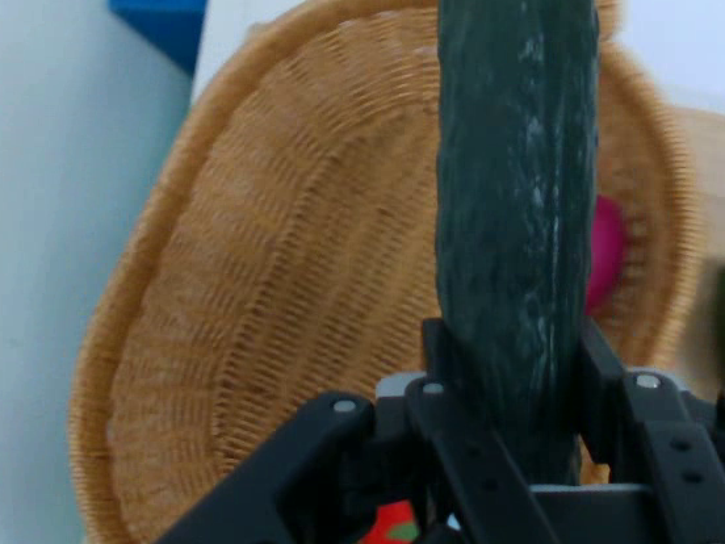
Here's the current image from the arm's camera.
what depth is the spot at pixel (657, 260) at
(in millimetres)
370 mm
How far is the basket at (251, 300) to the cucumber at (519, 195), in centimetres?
31.6 cm
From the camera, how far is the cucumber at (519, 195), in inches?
6.4 in
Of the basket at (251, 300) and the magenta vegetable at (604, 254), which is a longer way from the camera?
the basket
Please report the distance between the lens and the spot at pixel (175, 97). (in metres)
0.809 m
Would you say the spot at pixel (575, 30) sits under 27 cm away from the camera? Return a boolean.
true
